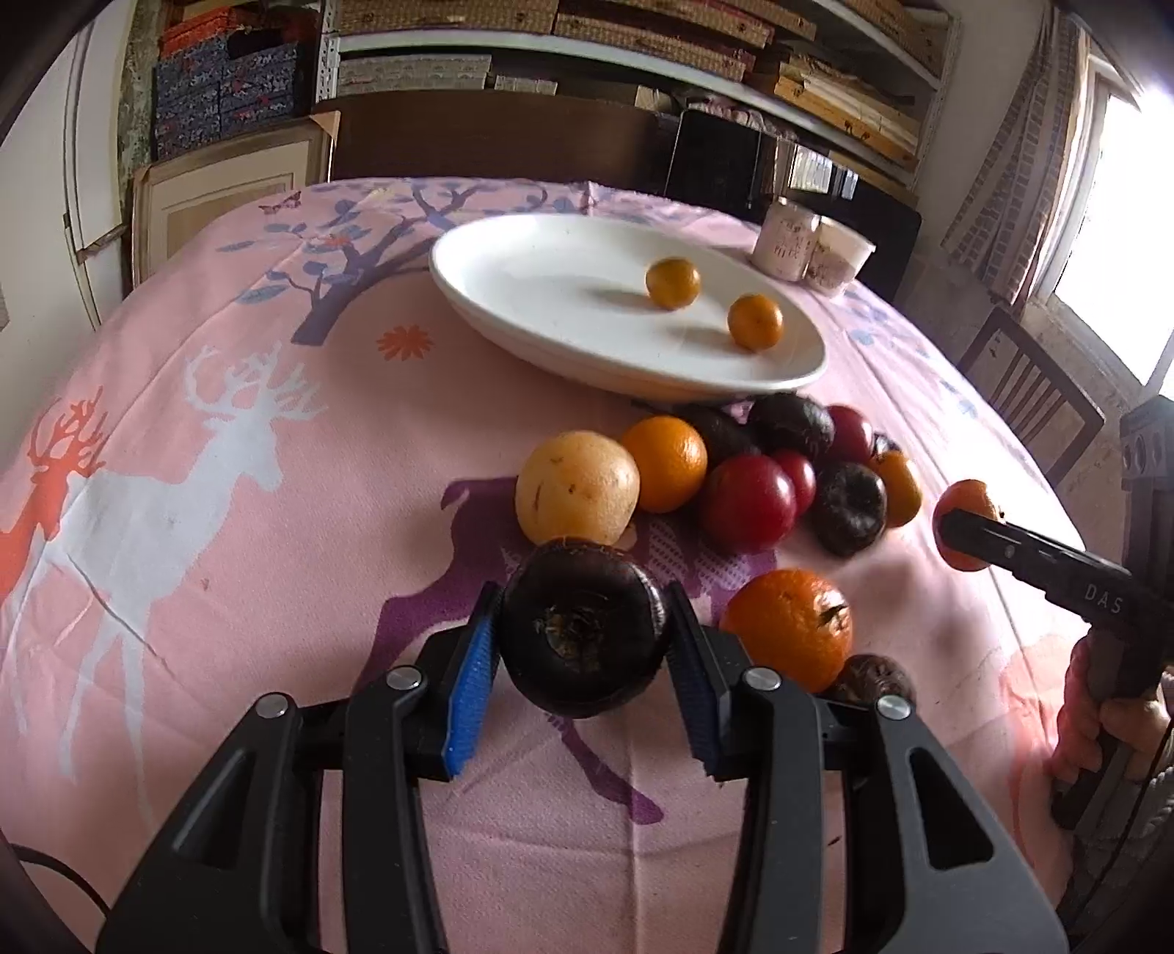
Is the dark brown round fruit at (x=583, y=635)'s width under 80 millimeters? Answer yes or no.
yes

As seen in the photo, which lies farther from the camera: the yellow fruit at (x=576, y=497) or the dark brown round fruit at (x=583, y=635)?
yellow fruit

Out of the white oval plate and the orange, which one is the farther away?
white oval plate

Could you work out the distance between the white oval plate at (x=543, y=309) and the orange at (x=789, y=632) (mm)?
224

